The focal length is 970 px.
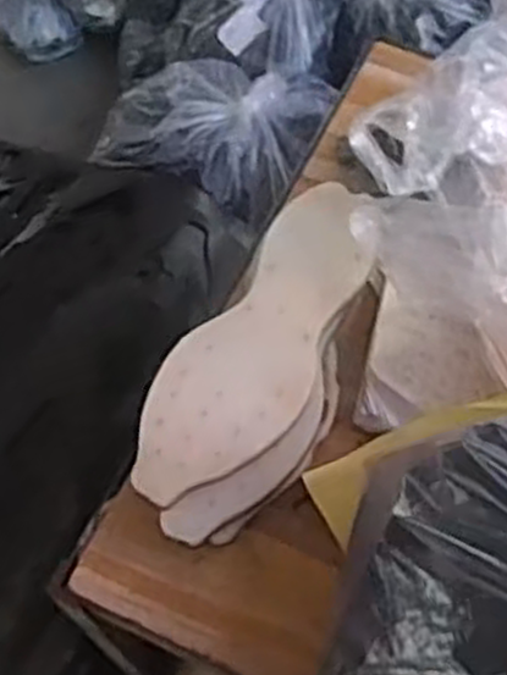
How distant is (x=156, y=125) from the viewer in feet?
4.55

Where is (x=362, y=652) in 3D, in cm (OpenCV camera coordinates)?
(6.5, 18.8, 57.1)

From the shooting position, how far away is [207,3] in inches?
62.77

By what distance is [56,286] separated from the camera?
3.753 ft

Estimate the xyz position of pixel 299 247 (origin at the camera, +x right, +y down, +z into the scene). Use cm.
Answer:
(3.6, -7.0, 75.1)

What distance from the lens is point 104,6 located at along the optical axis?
5.682ft

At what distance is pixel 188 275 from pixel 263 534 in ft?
1.70

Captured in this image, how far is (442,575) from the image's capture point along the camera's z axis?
1.776 feet

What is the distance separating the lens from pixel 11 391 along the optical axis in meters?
1.09

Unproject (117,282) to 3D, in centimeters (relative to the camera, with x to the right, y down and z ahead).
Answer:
(-16.2, -6.5, 115.9)

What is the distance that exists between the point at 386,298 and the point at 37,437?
1.549ft

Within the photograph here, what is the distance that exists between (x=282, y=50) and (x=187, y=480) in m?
1.08

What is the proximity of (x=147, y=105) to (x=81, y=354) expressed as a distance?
1.535ft

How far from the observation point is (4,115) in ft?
7.10

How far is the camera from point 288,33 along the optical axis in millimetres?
1593

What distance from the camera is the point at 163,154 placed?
4.452 ft

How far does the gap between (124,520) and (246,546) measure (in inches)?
3.78
